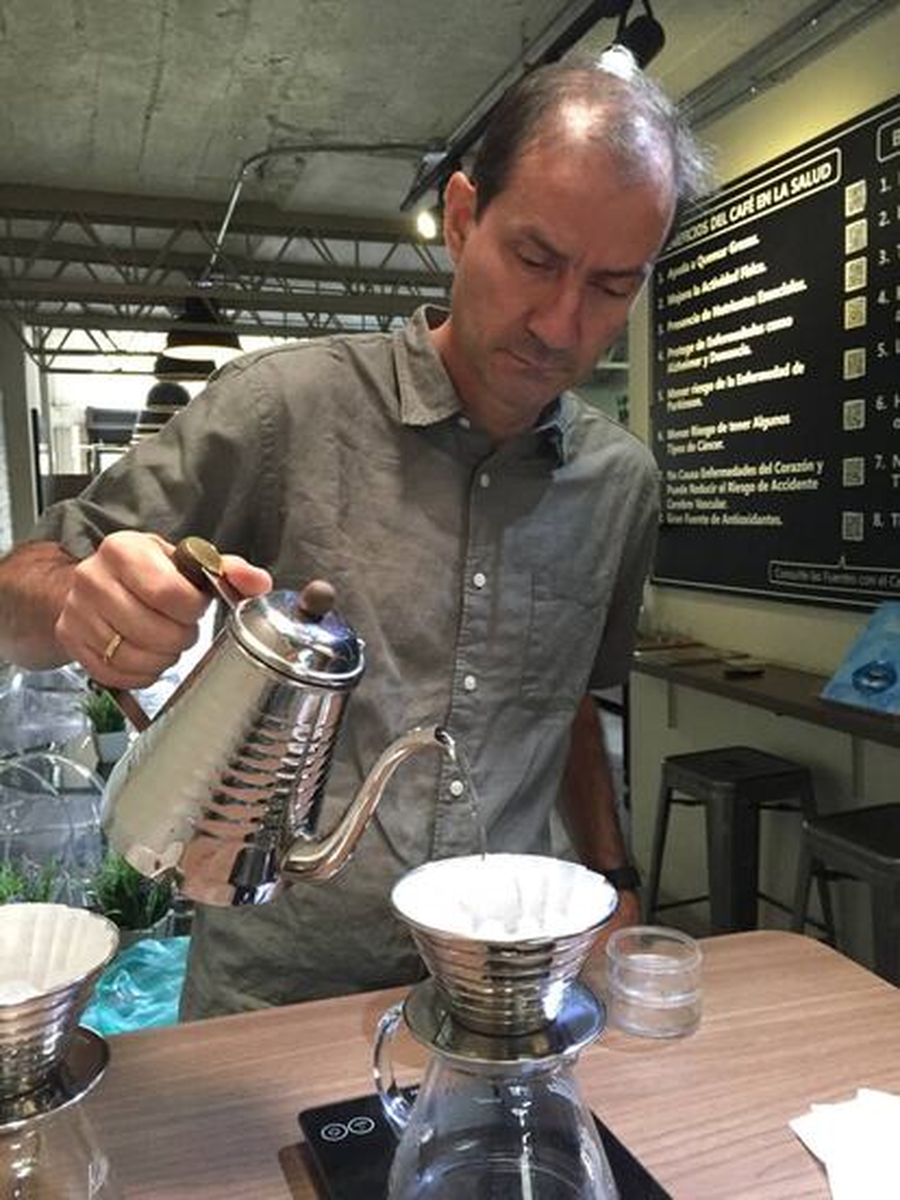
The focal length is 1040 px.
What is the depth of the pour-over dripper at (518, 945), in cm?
60.0
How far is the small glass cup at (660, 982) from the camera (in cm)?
103.0
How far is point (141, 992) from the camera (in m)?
1.841
